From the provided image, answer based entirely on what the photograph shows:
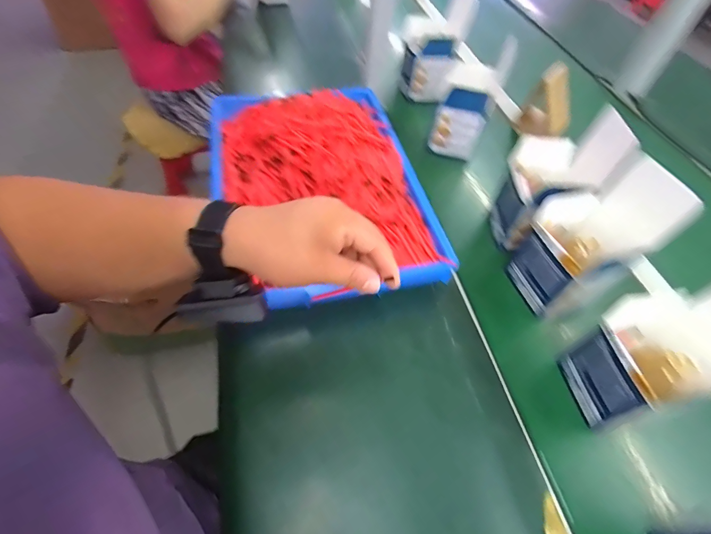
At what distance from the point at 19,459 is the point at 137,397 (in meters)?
0.820

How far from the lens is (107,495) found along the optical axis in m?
0.209

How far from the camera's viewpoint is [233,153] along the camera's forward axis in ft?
1.815

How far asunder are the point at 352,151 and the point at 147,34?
46.25 inches

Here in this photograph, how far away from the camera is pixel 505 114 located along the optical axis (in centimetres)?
72.6

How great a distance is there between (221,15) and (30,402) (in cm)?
103.8

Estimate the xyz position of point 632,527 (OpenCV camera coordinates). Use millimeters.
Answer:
(270, 254, 354)

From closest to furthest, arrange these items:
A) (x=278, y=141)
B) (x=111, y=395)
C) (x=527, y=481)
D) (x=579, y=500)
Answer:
(x=527, y=481) < (x=579, y=500) < (x=278, y=141) < (x=111, y=395)

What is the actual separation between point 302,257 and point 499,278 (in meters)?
0.390

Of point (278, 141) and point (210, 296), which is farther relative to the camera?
point (278, 141)

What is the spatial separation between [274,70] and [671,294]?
0.968m

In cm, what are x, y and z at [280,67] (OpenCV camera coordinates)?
(-19.6, -52.4, 95.4)

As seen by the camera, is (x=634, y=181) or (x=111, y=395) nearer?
(x=634, y=181)

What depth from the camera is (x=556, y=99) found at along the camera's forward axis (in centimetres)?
68.5

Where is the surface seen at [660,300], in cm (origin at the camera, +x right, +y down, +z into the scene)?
(29.9, 3.3, 35.6)

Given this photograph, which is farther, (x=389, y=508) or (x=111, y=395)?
(x=111, y=395)

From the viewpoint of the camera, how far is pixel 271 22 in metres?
0.952

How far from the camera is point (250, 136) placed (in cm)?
55.7

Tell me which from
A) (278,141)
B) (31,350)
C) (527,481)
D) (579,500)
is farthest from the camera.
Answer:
(278,141)

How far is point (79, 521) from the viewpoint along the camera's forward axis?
19.2 cm

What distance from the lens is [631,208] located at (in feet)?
1.288

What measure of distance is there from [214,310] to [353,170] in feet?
1.057

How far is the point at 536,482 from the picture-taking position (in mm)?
343
